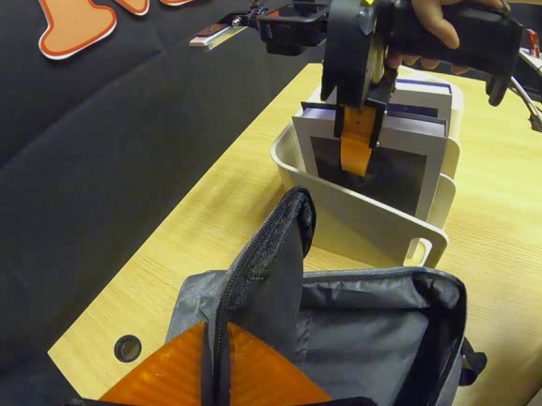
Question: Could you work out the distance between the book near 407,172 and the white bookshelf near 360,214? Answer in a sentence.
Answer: It comes to 8.7 cm.

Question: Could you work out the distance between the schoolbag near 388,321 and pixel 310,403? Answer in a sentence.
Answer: It comes to 28.6 cm.

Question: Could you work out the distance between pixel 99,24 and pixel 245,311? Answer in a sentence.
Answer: It comes to 41.3 cm.

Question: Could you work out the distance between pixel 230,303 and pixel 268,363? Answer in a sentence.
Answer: It comes to 4.1 cm.

